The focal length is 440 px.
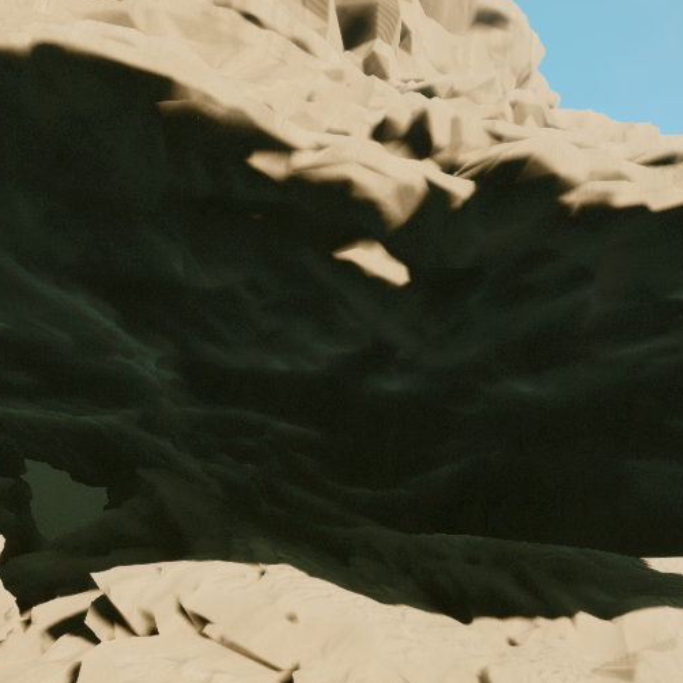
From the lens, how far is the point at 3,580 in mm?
9850

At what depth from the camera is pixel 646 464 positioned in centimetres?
1042

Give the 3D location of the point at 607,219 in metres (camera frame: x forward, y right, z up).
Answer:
(6.72, 4.04, 1.85)

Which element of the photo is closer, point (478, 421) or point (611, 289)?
point (611, 289)

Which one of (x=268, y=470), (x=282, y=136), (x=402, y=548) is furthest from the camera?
(x=402, y=548)

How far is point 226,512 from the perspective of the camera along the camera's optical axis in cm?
1259

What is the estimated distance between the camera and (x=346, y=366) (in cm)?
892

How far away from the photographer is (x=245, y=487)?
1322cm

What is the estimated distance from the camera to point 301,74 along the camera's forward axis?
33.0 feet

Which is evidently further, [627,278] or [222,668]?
[627,278]

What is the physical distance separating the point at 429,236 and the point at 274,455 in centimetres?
697

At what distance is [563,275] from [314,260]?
172 inches

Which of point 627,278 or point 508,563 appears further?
point 508,563

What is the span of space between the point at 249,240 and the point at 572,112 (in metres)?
13.2

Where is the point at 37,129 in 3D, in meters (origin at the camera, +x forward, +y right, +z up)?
(6.38, -4.52, 3.14)

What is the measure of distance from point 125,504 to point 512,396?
11276mm

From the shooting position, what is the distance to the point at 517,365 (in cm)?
921

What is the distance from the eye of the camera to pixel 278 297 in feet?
25.1

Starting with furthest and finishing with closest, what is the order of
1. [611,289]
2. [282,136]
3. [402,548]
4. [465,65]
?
[465,65] > [402,548] > [611,289] > [282,136]

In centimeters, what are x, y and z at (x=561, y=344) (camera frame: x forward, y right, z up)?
(881, 439, -7)

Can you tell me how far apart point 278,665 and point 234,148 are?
780 centimetres

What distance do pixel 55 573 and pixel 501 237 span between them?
12.0m

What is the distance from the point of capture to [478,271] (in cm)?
774
